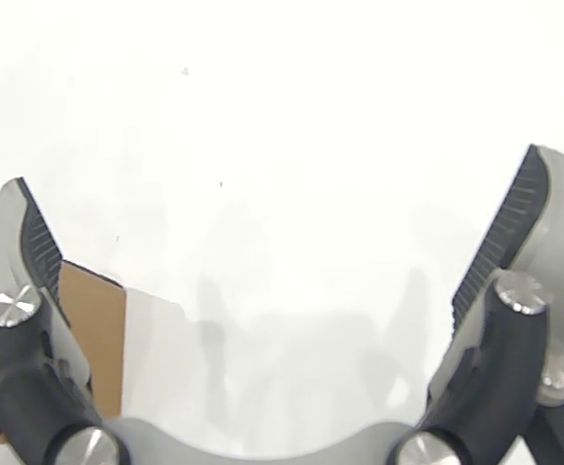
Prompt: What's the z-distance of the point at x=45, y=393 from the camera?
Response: about 2.9 inches

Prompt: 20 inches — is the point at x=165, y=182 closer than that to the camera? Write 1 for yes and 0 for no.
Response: 1

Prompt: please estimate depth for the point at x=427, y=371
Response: about 10.2 inches

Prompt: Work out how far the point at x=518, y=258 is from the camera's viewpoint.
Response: about 3.3 inches

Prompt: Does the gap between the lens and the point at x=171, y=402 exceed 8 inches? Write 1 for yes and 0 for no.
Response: 1

